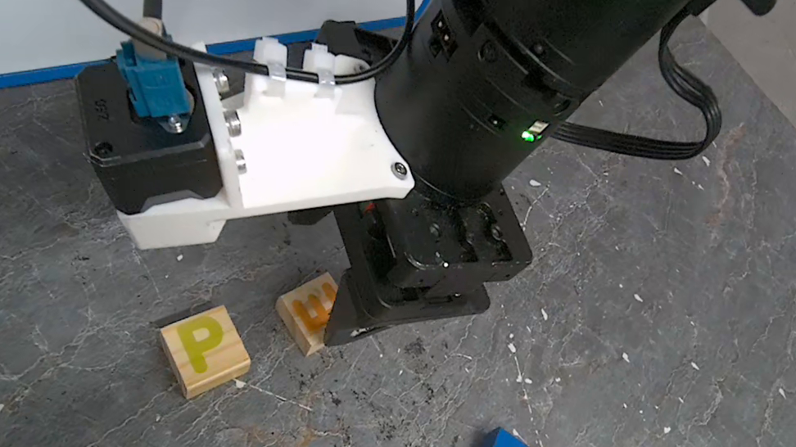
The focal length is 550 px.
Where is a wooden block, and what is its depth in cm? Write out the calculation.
Location: (205, 349)
Edge pixels: (190, 316), (220, 384)
Size in the image = √((220 - 190)² + (384 - 316)²) = 74 px
Actual size ≈ 3.2 cm
Depth = focal length · actual size / size in the image = 550 · 3.2 / 74 = 23.8 cm
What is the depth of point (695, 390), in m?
0.365
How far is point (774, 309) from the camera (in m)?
0.436
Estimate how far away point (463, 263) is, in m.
0.191
